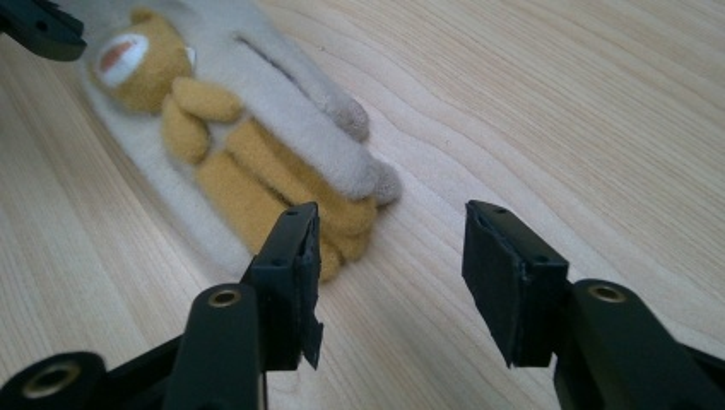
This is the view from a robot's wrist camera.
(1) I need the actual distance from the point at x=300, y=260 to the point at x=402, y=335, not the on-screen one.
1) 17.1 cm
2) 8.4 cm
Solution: 2)
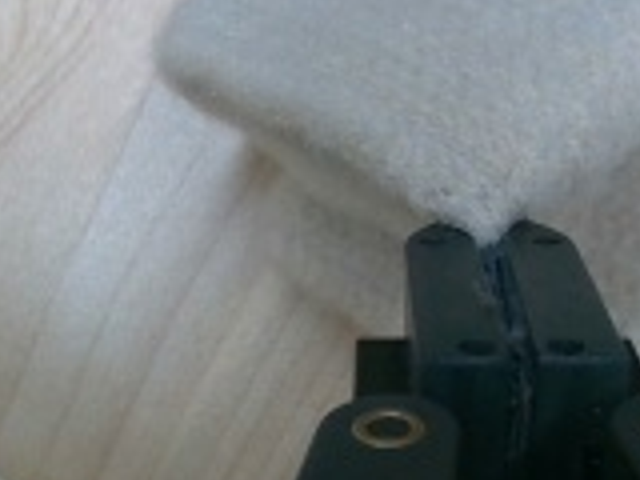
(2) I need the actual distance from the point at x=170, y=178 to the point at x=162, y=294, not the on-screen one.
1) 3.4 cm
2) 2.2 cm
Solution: 2)
